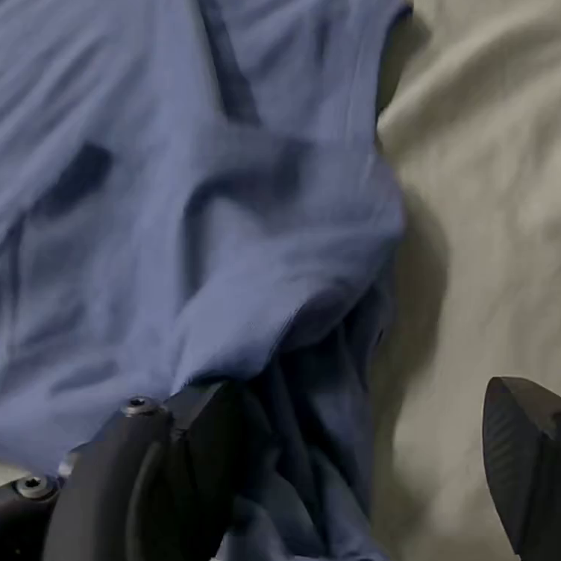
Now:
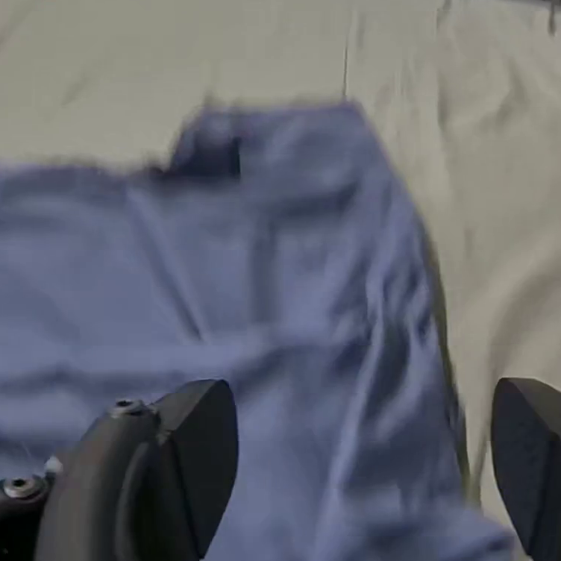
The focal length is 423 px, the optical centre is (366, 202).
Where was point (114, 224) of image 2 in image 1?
[58, 49]
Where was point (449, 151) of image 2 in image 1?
out of view
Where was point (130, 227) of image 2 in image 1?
[74, 47]
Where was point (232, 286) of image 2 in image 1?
[172, 67]
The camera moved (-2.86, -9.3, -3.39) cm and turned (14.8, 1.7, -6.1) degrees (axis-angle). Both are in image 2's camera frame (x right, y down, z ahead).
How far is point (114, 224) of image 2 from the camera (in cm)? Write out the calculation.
Same point in image 1: (58, 49)
Lens distortion: too large to triangulate
Depth ≈ 31.1 cm
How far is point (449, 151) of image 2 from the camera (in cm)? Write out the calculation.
Same point in image 1: out of view, so can't triangulate
Depth ≈ 42.7 cm
